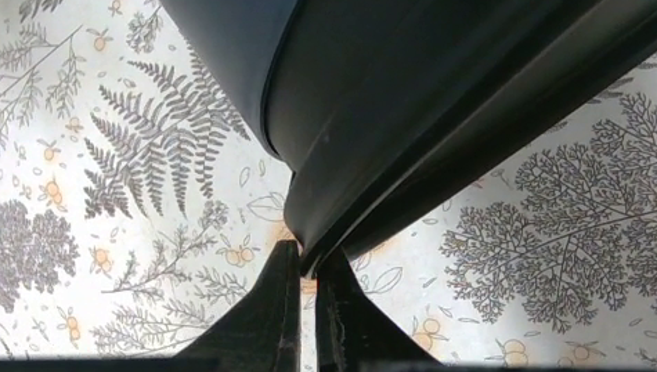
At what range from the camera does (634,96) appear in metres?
0.261

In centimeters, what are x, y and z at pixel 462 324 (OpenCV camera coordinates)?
(6.8, 7.0, 30.5)

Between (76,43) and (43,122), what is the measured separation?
62 mm

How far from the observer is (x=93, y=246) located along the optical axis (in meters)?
0.401

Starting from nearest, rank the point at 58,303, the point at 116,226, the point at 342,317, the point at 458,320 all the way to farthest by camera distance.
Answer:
the point at 342,317 < the point at 458,320 < the point at 116,226 < the point at 58,303

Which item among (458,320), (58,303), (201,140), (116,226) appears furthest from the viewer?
(58,303)

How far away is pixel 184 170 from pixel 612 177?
0.766 ft

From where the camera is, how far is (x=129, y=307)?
0.395 m

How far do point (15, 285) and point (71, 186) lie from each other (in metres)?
0.101

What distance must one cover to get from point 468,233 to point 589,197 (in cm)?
5.8

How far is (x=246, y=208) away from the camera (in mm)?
348

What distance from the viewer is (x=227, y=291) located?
1.185 feet

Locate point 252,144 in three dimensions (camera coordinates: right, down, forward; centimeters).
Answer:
(-4.4, -2.4, 34.0)

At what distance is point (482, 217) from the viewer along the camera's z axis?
0.966 feet

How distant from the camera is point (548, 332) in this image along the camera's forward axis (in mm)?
289

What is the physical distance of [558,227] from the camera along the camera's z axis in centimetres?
28.1

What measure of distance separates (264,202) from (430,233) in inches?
3.81

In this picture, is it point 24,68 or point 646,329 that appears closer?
point 646,329

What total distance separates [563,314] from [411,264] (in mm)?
76

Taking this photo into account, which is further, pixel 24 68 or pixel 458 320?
pixel 24 68

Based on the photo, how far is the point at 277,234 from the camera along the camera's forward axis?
0.342 metres

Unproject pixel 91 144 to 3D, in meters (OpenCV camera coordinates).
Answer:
(-0.156, -0.027, 0.389)

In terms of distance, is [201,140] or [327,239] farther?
[201,140]
